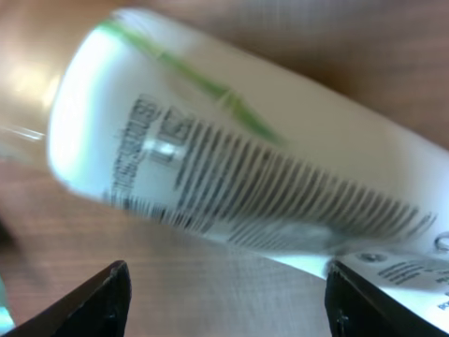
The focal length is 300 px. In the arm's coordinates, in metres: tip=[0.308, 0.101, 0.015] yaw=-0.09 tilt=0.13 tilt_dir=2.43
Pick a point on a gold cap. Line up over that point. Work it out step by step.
Gold cap: pixel (6, 42)
Going straight down, the gripper lands at: (233, 234)
Offset right in the image ≈ -0.078 m
Offset up in the image ≈ 0.070 m
Image right, in the arm's axes = (cos(yaw), sin(yaw)) = (cos(-0.09), sin(-0.09)) = (0.996, -0.090)
Image up, in the arm's axes = (-sin(yaw), cos(yaw)) = (0.090, 0.996)
Move = offset right × image right + offset up × image up = -0.078 × (0.996, -0.090) + 0.070 × (0.090, 0.996) = (-0.071, 0.077) m
New position = tip + move = (0.308, 0.101) + (-0.071, 0.077) = (0.237, 0.178) m
Distance to move = √((-0.071)² + 0.077²) = 0.105 m
Lined up before the move (within 0.02 m)? 0.105 ≥ 0.02, so no
